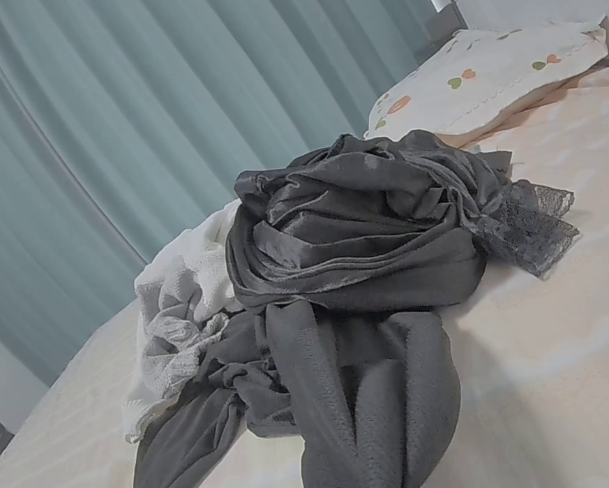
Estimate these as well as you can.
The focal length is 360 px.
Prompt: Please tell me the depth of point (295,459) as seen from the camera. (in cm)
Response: 20.2 cm

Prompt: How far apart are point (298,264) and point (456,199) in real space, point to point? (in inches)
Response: 5.3 in

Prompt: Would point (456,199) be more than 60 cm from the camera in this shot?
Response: No

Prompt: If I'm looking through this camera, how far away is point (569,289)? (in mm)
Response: 173 mm

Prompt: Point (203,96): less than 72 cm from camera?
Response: No

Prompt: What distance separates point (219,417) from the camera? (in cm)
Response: 27.7 cm

